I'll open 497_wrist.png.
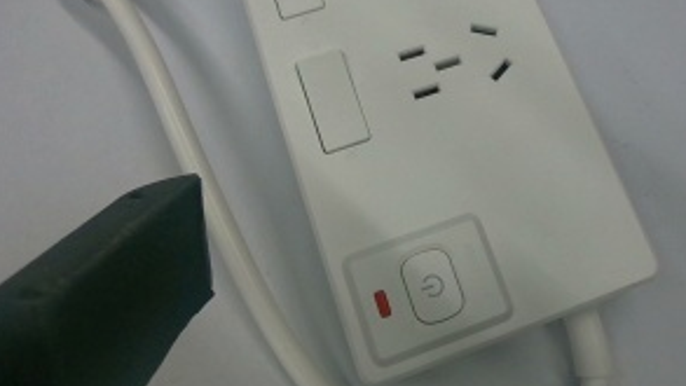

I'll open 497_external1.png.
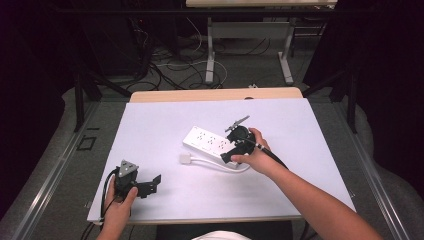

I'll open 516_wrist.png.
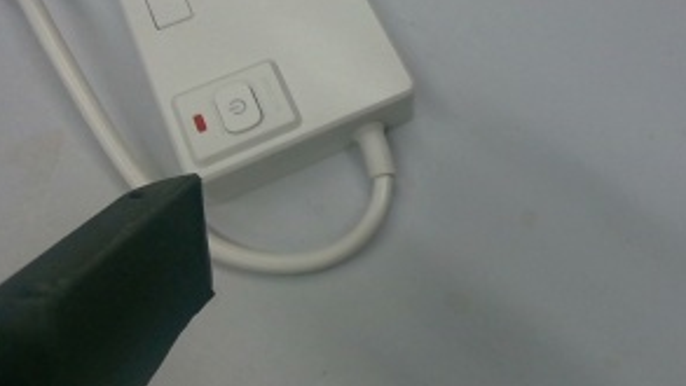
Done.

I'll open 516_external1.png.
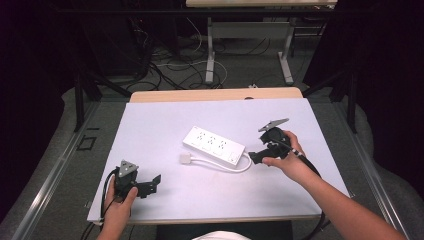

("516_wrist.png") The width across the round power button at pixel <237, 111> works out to 0.5 inches.
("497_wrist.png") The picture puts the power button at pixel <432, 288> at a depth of 5.1 inches.
